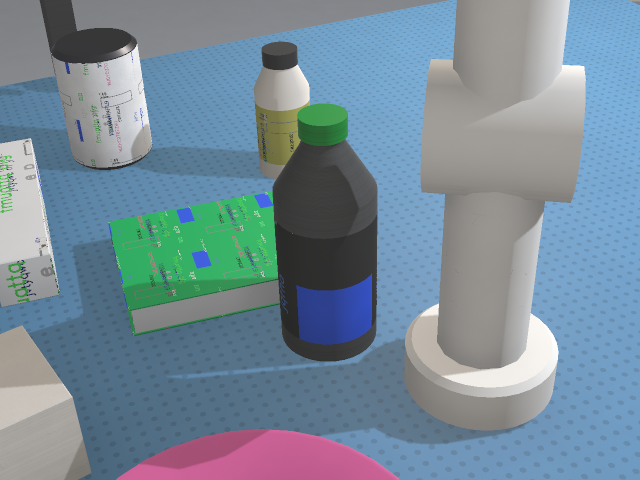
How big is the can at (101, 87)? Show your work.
Physical span ~ 12.6 cm
Opposite edges: (90, 29), (118, 168)
Span in pixels = sqrt((118 - 90)**2 + (168 - 29)**2) = 142 px
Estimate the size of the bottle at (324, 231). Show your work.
Physical span ~ 17.1 cm
Opposite edges: (324, 103), (324, 361)
Span in pixels = 361 - 103 = 258 px
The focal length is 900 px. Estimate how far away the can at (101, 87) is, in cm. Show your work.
Depth = focal length * physical span / span in pixels = 900 * 12.6 / 142 = 79.9 cm
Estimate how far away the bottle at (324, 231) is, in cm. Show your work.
Depth = focal length * physical span / span in pixels = 900 * 17.1 / 258 = 59.7 cm
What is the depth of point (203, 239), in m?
0.681
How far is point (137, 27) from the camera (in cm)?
290.2
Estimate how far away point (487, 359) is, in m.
0.531
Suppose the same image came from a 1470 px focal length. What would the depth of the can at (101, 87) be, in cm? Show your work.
Depth = focal length * physical span / span in pixels = 1470 * 12.6 / 142 = 130.4 cm
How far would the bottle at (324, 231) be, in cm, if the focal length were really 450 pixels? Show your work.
Depth = focal length * physical span / span in pixels = 450 * 17.1 / 258 = 29.8 cm
